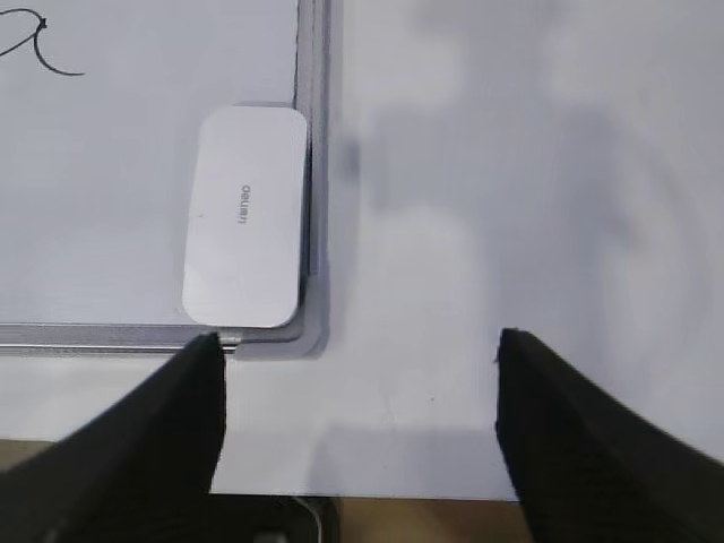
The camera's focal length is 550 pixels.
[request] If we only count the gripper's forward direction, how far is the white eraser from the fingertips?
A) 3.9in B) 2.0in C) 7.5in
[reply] C)
